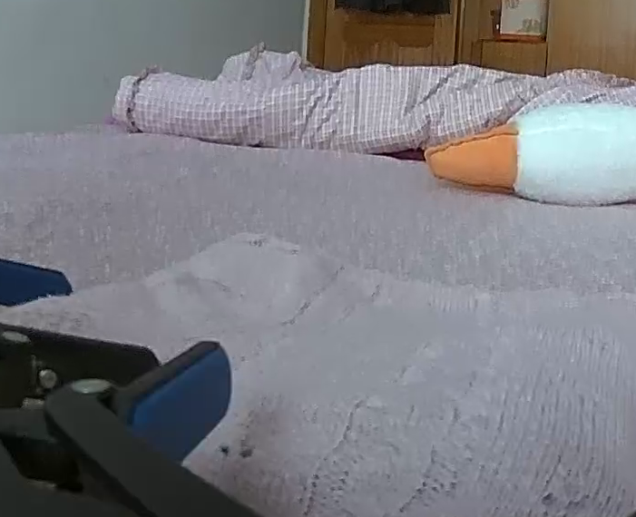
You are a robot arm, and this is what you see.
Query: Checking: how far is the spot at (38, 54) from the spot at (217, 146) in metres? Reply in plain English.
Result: Roughly 1.640 metres in a straight line.
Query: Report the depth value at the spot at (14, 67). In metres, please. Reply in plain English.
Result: The spot at (14, 67) sits about 2.247 metres away.
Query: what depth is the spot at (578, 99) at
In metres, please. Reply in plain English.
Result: Roughly 0.976 metres.
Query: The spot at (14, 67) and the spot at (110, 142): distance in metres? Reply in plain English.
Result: Roughly 1.480 metres.
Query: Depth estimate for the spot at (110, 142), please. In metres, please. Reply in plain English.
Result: Maybe 1.088 metres.
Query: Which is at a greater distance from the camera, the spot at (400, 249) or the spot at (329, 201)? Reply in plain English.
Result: The spot at (329, 201) lies farther out.
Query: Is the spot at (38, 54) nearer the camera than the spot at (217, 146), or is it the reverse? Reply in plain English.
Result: the spot at (217, 146)
